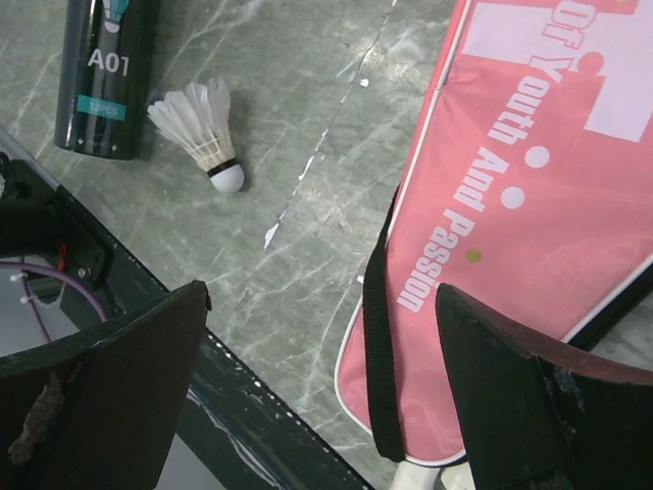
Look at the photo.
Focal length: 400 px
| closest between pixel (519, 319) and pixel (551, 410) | pixel (551, 410) |
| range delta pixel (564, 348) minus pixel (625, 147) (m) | -0.11 |
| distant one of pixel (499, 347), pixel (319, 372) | pixel (319, 372) |
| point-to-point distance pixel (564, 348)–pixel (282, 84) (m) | 0.29 |
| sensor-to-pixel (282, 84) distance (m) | 0.32 |
